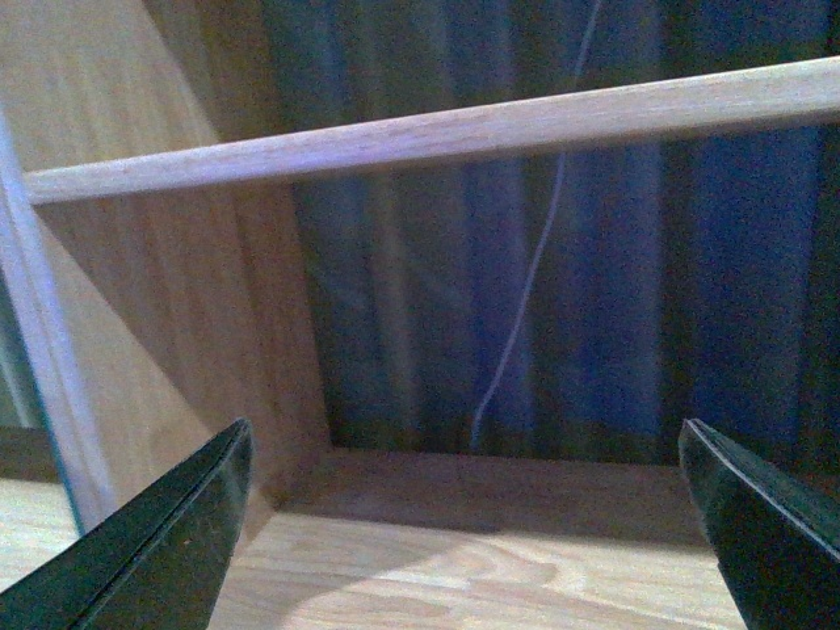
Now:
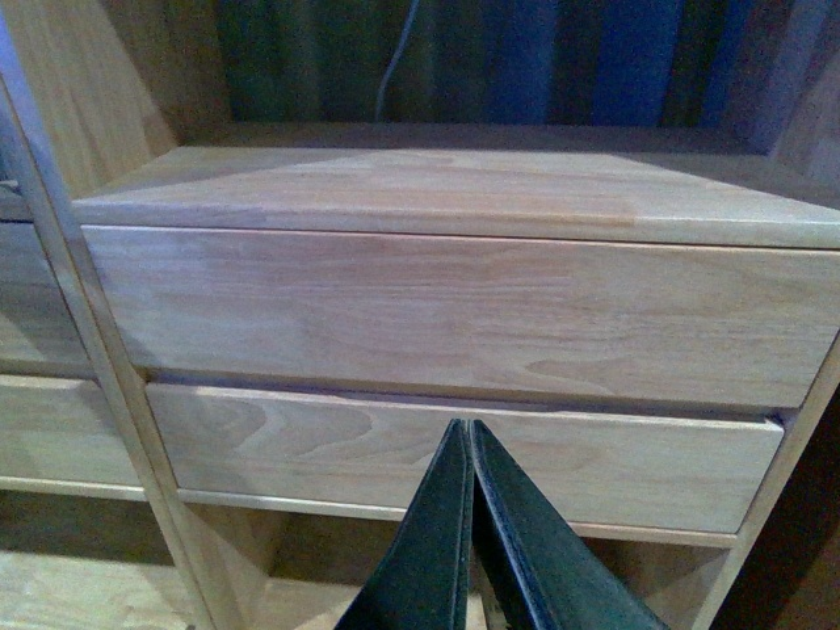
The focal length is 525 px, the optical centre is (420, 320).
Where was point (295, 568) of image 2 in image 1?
out of view
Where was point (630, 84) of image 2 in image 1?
[753, 415]
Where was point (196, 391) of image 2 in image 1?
out of view
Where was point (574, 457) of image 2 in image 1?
out of view
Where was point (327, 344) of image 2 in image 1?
out of view
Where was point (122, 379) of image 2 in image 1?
out of view
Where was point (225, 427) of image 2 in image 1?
out of view
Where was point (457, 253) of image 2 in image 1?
out of view
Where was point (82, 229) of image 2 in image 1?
out of view
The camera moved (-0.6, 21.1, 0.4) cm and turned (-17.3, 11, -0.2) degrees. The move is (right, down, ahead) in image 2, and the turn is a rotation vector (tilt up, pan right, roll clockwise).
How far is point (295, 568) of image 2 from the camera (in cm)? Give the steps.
In image 1: out of view, so can't triangulate
Estimated depth: about 88.5 cm
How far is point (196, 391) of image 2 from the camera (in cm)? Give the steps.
In image 1: out of view, so can't triangulate
Estimated depth: about 47.5 cm
